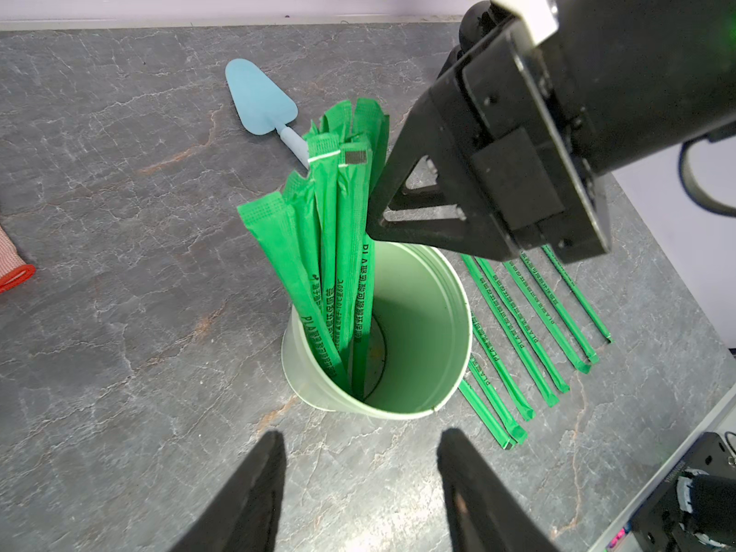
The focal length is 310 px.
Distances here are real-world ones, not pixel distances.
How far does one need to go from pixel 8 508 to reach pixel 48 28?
17.44 inches

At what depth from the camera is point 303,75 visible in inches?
16.55

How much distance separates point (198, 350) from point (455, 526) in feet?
0.854

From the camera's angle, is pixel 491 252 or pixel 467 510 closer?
pixel 467 510

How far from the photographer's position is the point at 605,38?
8.1cm

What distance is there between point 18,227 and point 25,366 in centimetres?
11.8

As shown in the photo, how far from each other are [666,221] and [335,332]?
629 millimetres

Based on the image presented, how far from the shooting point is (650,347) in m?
0.449

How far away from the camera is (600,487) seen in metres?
0.355

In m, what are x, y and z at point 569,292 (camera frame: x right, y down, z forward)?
(0.275, 0.021, 0.437)

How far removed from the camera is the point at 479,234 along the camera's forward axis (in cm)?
12.4

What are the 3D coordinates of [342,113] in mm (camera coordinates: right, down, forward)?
(-11, -64, 128)

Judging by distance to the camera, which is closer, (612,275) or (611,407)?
(611,407)

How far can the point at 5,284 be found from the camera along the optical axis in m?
0.243

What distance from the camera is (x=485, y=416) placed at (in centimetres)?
33.8

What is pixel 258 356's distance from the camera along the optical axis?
11.38 inches

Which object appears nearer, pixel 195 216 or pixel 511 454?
pixel 195 216
